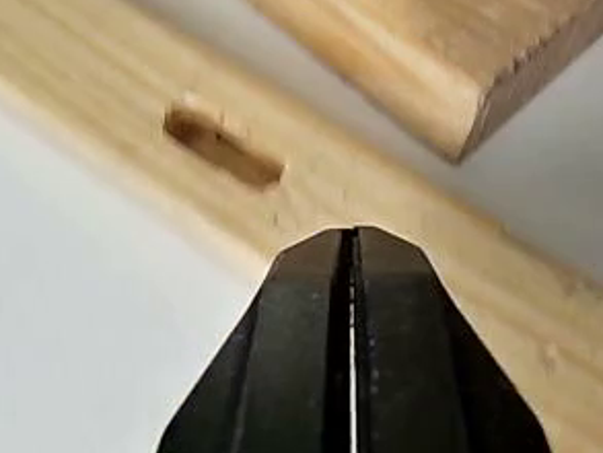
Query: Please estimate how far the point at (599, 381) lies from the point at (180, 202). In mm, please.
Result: Best guess: 96 millimeters.
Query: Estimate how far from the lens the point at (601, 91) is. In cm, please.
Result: I'd estimate 16.6 centimeters.
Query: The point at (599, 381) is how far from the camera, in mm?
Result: Roughly 120 millimeters from the viewpoint.
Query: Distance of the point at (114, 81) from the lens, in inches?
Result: That's 6.2 inches.
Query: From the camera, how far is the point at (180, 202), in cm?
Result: 14.4 centimeters from the camera.
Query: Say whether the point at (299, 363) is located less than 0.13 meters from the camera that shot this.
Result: yep
